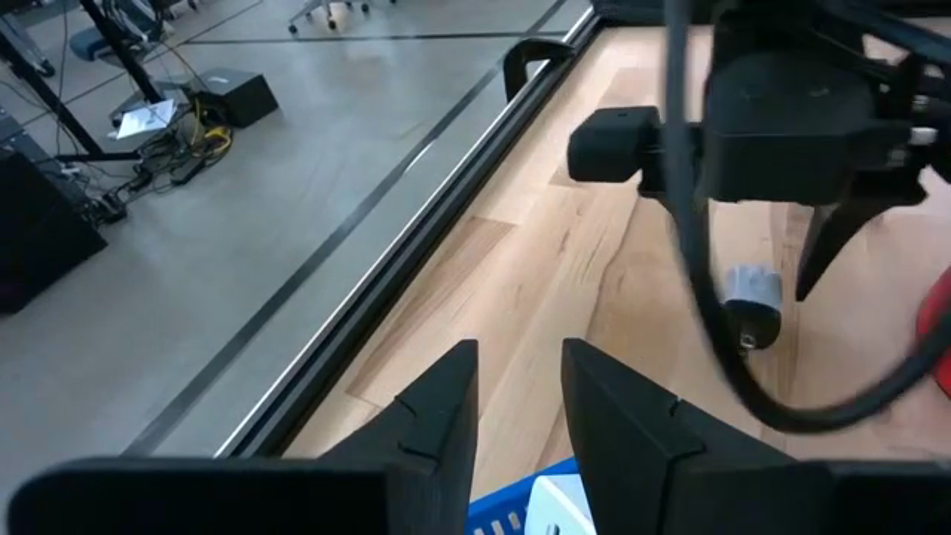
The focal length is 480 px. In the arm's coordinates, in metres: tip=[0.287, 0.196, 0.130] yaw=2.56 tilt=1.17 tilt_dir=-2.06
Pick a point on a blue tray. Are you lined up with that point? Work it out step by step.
Blue tray: pixel (520, 511)
Where the gripper would land if lowered vertically: (556, 478)
Gap right in the picture ≈ -0.016 m
Gap up in the picture ≈ -0.002 m
Picture right, in the arm's axes = (cos(yaw), sin(yaw)) = (cos(2.56), sin(2.56)) = (-0.836, 0.549)
Picture up, in the arm's axes = (-sin(yaw), cos(yaw)) = (-0.549, -0.836)
Move = gap right * picture right + gap up * picture up = -0.016 * (-0.836, 0.549) + (-0.002) * (-0.549, -0.836) = (0.014, -0.007) m
New position = tip + move = (0.287, 0.196) + (0.014, -0.007) = (0.301, 0.189) m
Distance to move = sqrt(0.014^2 + (-0.007)^2) = 0.016 m
Lined up (within 0.02 m)? 0.016 < 0.02, so yes
